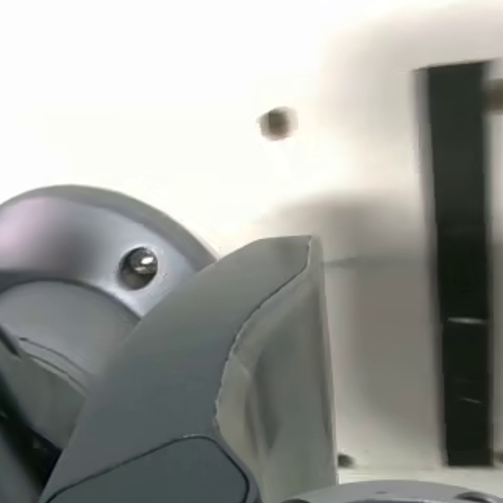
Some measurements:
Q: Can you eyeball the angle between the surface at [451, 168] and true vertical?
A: 89 degrees
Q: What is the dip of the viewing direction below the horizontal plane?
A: 60 degrees
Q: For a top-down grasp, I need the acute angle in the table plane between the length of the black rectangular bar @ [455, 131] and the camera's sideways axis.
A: 78 degrees
